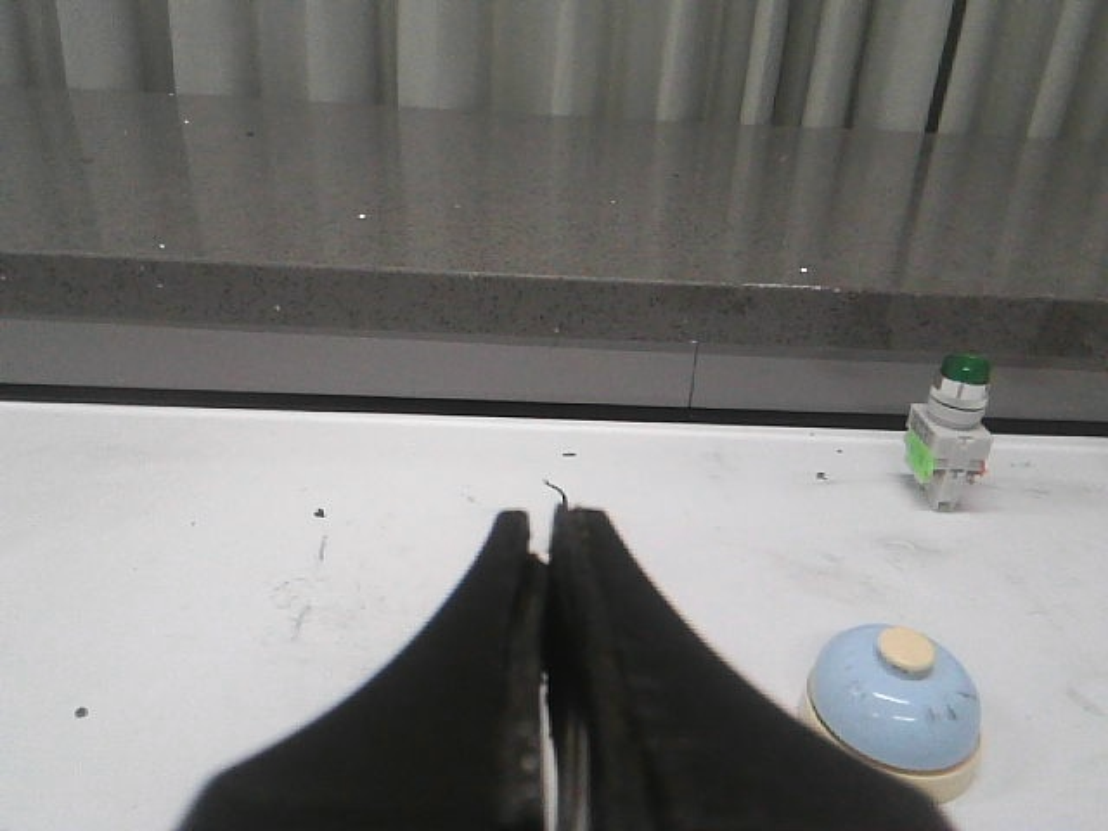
length estimate for the green-topped button (m): 0.083
the bell z distance from camera (m): 0.295
the green-topped button camera distance (m): 0.446
